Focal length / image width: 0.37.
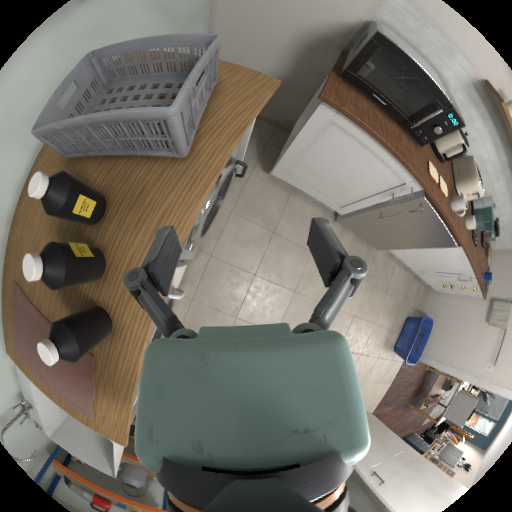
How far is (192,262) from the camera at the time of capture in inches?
48.54

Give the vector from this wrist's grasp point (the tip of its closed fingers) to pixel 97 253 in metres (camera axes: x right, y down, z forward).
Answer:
(-0.327, 0.011, 0.172)

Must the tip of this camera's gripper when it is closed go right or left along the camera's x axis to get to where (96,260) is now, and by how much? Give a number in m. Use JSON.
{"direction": "left", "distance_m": 0.319}

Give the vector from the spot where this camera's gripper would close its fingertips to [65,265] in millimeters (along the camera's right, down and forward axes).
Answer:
(-299, 31, 63)

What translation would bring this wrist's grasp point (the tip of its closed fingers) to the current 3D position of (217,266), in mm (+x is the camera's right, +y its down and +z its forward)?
(-250, 87, 1131)

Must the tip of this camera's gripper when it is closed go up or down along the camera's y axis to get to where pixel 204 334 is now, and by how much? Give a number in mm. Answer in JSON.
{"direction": "down", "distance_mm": 43}

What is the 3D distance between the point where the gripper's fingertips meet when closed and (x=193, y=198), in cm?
29.0

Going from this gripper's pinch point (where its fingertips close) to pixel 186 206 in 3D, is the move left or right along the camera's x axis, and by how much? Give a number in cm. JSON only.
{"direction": "left", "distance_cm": 13.7}

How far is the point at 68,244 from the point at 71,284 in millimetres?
72

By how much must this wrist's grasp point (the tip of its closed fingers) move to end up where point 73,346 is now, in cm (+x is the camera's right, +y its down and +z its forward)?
(-29.9, 16.9, 5.4)

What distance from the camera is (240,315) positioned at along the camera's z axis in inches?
50.96

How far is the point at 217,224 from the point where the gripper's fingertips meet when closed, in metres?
1.176

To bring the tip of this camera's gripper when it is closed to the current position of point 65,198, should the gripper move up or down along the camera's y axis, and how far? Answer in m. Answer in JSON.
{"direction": "up", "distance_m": 0.080}

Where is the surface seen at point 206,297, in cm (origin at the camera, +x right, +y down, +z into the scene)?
(-33.7, 28.3, 125.0)

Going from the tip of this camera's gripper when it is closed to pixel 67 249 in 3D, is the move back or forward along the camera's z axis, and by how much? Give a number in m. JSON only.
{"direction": "forward", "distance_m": 0.076}

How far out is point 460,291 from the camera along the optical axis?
3.865ft

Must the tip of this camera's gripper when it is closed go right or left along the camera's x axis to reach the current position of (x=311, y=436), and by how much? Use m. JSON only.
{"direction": "right", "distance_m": 0.023}

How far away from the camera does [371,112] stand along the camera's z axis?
49.2 centimetres

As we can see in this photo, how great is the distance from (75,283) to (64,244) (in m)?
0.075

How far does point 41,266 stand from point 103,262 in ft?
0.561
